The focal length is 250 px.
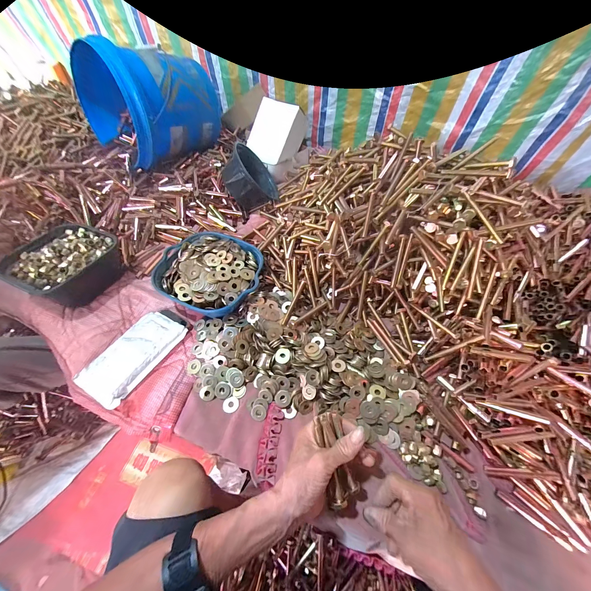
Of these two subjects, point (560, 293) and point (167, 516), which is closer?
point (167, 516)

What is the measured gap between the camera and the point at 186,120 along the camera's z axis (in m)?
0.69

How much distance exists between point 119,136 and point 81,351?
0.65 metres

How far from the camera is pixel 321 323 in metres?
0.50

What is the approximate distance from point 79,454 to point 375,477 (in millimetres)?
860

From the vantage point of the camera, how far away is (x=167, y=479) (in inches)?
13.23

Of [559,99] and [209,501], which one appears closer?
[209,501]

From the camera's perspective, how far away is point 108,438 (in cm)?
76.7

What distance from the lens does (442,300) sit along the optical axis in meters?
0.47

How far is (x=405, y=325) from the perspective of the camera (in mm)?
475

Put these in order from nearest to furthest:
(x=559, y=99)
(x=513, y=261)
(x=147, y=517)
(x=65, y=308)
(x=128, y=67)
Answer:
(x=147, y=517)
(x=513, y=261)
(x=65, y=308)
(x=128, y=67)
(x=559, y=99)

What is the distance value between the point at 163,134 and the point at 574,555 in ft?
3.46

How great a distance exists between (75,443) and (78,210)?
68.2 cm

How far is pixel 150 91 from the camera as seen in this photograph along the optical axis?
597 millimetres

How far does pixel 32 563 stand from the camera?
61.4 cm

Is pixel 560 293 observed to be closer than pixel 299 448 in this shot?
No

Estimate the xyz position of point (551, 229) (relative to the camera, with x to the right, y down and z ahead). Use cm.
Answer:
(55.1, -14.2, 54.4)

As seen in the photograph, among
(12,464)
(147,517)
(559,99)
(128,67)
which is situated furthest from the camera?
(12,464)

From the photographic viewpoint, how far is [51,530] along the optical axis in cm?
64.8

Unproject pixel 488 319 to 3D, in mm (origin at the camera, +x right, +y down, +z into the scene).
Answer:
(320, 39, 419)

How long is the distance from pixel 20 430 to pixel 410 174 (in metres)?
1.20

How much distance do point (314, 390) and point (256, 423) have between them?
106 mm

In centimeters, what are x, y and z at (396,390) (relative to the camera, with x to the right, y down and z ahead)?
(16.7, 15.7, 42.0)
